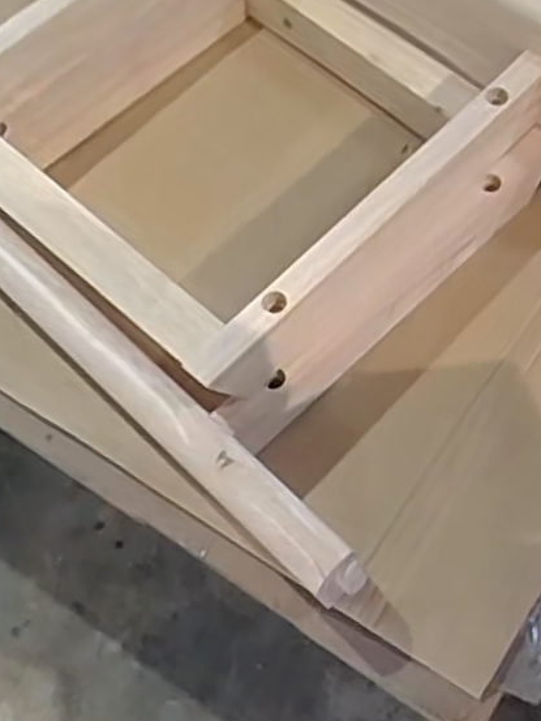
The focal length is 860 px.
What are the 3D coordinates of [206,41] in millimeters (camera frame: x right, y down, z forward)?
(-46, -237, 680)

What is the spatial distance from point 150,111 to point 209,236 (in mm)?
111

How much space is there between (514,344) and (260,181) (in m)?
0.229

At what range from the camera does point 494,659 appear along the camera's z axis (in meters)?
0.459

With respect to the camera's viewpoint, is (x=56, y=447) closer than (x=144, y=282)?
No

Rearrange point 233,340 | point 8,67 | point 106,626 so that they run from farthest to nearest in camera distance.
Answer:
point 106,626 > point 8,67 > point 233,340

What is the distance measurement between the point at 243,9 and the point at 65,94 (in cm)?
15.7

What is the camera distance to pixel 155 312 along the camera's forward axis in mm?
476

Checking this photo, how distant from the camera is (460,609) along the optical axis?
1.541 ft

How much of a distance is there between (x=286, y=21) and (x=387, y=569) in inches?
16.16

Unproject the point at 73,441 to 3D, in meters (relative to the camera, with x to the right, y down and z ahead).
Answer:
(-0.123, 0.052, 0.555)

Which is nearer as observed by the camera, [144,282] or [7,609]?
[144,282]

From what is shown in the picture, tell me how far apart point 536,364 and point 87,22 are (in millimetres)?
375

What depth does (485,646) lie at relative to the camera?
462 mm

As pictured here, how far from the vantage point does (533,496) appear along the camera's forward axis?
48.6cm

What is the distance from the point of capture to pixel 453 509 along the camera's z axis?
486mm

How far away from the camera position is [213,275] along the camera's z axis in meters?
0.625

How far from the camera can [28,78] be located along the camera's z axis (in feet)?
1.968

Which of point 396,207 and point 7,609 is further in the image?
point 7,609

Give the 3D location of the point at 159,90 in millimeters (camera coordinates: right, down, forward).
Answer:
(-79, -195, 664)

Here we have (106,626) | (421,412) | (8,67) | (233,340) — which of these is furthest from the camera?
(106,626)

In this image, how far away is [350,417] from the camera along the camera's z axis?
551 millimetres

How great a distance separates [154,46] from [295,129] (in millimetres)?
114
